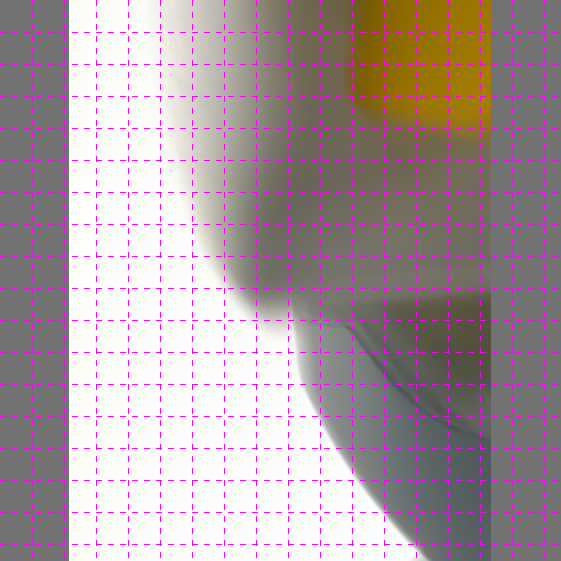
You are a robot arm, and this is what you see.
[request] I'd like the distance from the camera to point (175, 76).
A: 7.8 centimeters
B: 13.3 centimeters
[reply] B
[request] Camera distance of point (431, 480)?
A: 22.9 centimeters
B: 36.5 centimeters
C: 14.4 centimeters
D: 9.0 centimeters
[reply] D
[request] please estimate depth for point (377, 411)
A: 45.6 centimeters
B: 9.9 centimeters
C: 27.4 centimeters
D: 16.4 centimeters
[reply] B
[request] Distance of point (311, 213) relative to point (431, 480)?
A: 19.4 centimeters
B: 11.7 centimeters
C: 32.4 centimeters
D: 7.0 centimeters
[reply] D
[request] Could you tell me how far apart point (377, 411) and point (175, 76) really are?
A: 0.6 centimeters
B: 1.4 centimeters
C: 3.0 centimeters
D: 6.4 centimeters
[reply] D
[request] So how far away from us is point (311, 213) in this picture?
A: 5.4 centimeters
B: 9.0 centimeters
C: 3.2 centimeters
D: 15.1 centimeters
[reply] D
